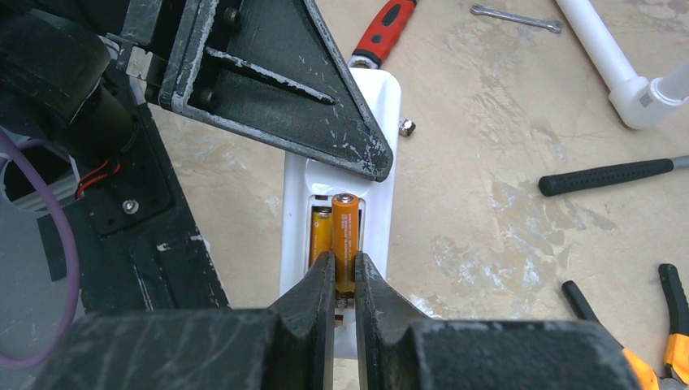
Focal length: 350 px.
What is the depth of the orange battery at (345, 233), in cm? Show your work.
Real span: about 3.8 cm
Opposite edges: (345, 193), (345, 292)
Apparent span = 292 - 193 = 99 px
Distance from the camera = focal length * real span / apparent span = 350 * 3.8 / 99 = 13.4 cm
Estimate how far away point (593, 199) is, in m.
0.333
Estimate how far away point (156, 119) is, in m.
0.362
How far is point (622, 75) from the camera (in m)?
0.356
